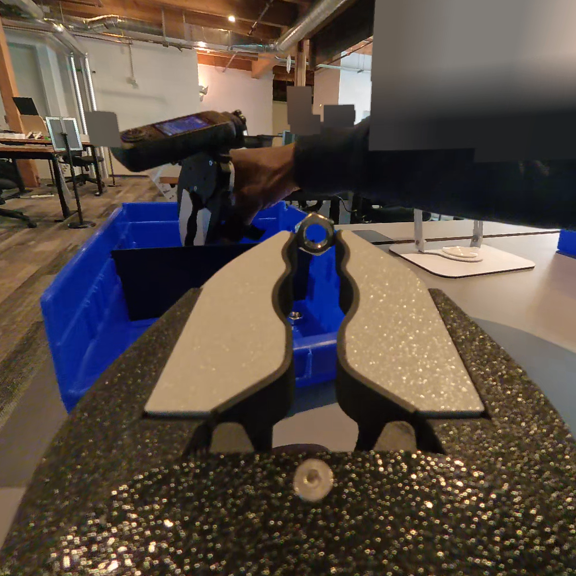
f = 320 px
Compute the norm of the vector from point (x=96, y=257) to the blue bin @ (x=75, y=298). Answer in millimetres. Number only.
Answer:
61
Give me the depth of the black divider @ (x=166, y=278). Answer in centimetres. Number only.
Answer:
32.8
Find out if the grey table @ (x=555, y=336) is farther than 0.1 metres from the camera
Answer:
yes
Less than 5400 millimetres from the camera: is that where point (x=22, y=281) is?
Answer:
yes
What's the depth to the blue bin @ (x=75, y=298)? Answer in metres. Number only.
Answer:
0.213
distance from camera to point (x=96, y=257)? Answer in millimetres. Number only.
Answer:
263
